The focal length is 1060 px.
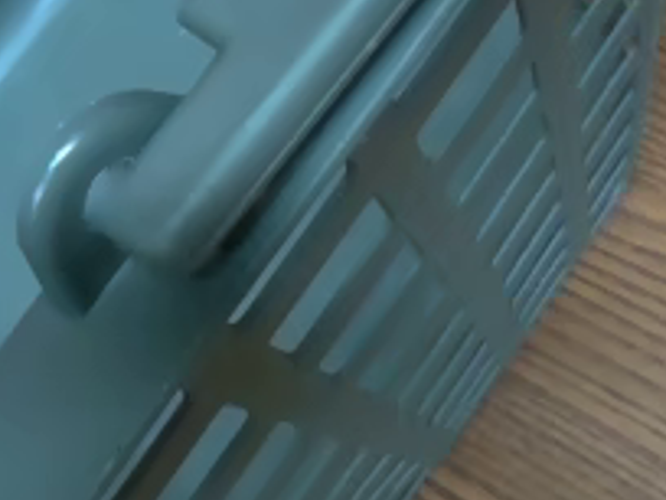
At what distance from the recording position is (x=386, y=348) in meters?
0.205

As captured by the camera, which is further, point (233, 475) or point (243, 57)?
point (233, 475)

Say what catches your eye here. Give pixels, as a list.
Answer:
- grey slatted basket (1, 266)

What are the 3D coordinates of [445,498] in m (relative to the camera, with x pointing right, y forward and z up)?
(0.038, 0.356, -0.084)

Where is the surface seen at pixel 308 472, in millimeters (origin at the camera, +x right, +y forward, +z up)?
(-4, 212, -44)

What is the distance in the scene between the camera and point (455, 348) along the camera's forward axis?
258mm

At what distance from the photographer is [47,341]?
10.3 cm

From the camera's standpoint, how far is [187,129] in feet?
0.306

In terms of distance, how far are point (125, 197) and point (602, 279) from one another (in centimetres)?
29.0

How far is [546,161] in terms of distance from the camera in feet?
0.755

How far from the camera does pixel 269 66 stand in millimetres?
93

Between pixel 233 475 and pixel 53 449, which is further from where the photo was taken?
pixel 233 475

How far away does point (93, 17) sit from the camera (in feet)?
1.417

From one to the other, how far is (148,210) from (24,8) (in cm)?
36.6

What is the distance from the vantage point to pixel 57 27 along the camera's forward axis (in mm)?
435

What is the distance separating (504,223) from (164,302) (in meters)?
0.135

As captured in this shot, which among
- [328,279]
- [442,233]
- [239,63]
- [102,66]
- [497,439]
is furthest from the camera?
[102,66]

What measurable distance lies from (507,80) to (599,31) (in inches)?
1.58
